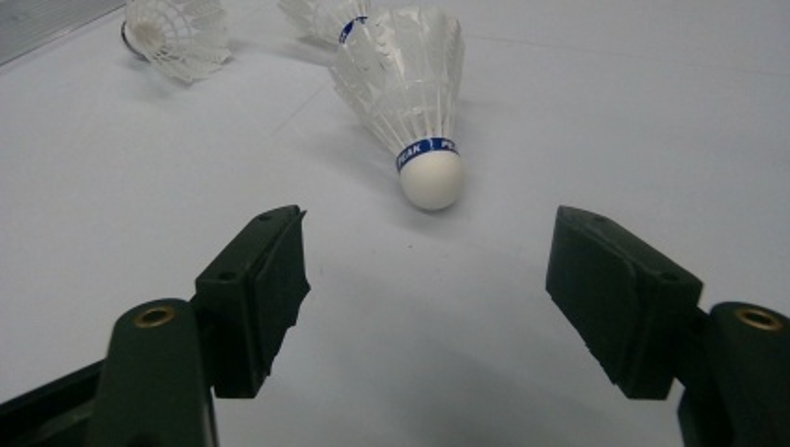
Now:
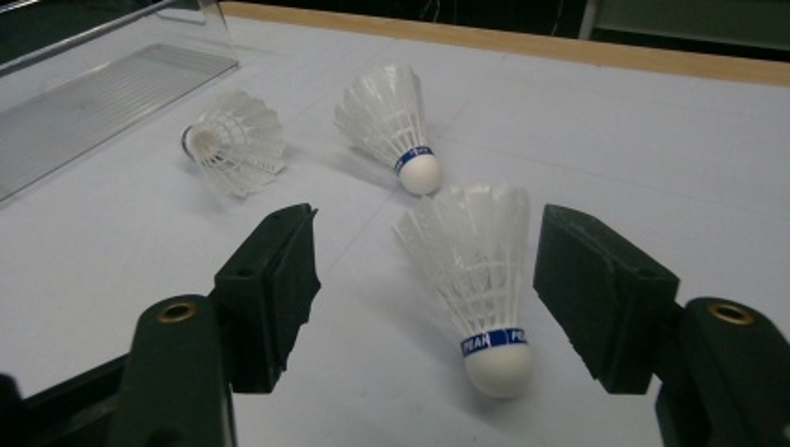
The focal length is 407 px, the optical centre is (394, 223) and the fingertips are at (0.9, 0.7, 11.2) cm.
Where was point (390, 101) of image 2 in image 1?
out of view
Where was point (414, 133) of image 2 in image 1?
[357, 5]
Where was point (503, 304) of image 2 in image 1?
[435, 119]
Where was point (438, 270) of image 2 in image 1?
[375, 100]
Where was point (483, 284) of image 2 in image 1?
[415, 101]
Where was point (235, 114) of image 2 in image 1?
[176, 1]
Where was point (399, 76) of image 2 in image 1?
out of view
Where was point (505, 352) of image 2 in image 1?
[433, 157]
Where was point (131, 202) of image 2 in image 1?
[71, 95]
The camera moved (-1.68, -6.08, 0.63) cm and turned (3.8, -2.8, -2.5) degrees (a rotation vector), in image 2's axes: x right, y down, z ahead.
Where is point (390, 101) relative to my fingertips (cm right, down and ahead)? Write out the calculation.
Same point in image 1: out of view, so can't triangulate
Depth ≈ 24.6 cm
Right of the camera = (x - centre x) * depth / focal length = (390 - 394) * 24.6 / 407 = -0.2 cm
Down from the camera = (y - centre y) * depth / focal length = (101 - 223) * 24.6 / 407 = -7.4 cm
Offset = (right, down, depth) - fingertips = (-0.2, -7.4, 24.6) - (0.9, 0.7, 11.2) = (-1.1, -8.1, 13.4) cm
Between the fingers? no
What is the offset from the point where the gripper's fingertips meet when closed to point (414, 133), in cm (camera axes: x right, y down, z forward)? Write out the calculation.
Same point in image 1: (357, 5)
Lens distortion: small
Corrected for the turn = (357, 5) rotated by (-3.8, 2.8, 2.5) degrees = (386, 38)
Shift in y = 38 - 133 = -95 px
Pixels from centre = 38 - 223 = -185 px
Depth = (focal length * move down - pixels from centre * move ahead) / shift = (407 * (-6.08) - (-185) * 0.63) / (-95) = (-2474.56 - (-116.55)) / (-95) = -2358.01 / (-95) = 24.8 cm
Right of the camera = (x - centre x) * depth / focal length = (414 - 394) * 24.8 / 407 = 1.2 cm
Down from the camera = (y - centre y) * depth / focal length = (133 - 223) * 24.8 / 407 = -5.5 cm
Offset = (right, down, depth) - fingertips = (1.2, -5.5, 24.8) - (0.9, 0.7, 11.2) = (0.3, -6.2, 13.6) cm
Between the fingers? no
